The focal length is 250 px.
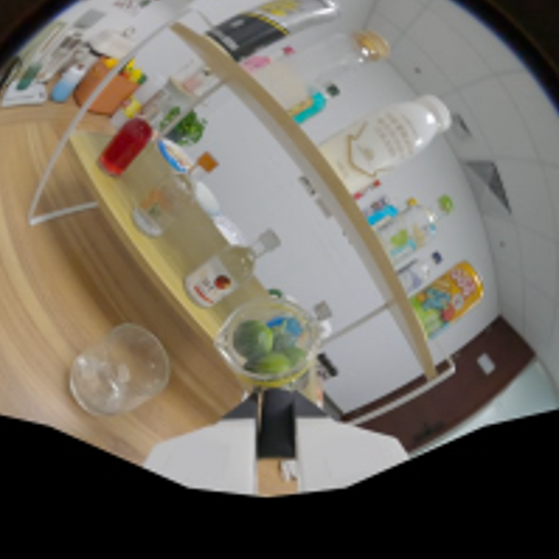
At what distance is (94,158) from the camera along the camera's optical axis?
0.600 ft

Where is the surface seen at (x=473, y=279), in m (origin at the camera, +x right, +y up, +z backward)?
(0.206, -0.001, -0.198)

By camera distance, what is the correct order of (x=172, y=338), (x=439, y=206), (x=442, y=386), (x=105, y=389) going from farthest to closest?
1. (x=442, y=386)
2. (x=172, y=338)
3. (x=439, y=206)
4. (x=105, y=389)

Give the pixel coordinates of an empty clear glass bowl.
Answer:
[119,369]

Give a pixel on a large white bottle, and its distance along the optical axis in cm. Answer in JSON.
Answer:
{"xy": [400, 130], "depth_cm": 15.5}

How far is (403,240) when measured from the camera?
195 mm

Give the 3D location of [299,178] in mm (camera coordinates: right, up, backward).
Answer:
(165, 813, -1858)

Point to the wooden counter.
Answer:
(37, 228)

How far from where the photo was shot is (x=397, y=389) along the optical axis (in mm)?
2566

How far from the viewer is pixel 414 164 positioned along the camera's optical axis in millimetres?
1707

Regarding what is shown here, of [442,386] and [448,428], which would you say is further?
[442,386]

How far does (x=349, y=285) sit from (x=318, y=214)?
68.8cm

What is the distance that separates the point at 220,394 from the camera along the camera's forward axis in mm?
398

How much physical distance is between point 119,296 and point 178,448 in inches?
13.16

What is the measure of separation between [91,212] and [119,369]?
0.994 ft

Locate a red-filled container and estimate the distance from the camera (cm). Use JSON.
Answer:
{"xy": [127, 144], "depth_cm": 18.1}

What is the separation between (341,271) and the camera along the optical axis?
2.114 m

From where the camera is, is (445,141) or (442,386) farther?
(442,386)

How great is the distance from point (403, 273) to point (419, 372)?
290.3 cm

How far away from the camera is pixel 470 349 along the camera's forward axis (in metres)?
2.182

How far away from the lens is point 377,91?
1.489 metres
